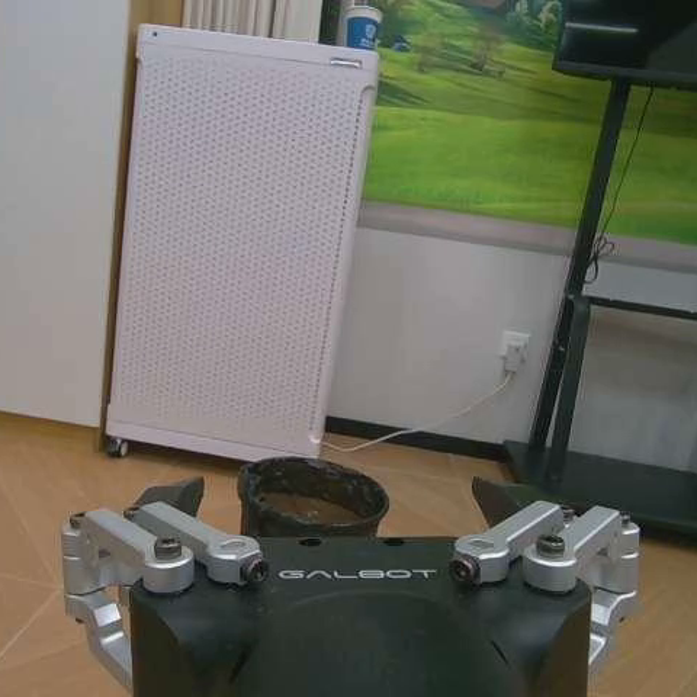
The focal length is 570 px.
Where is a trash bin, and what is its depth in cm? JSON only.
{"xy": [311, 498], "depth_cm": 100.6}
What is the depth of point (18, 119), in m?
1.360
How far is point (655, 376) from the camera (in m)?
1.808
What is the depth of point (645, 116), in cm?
166.6
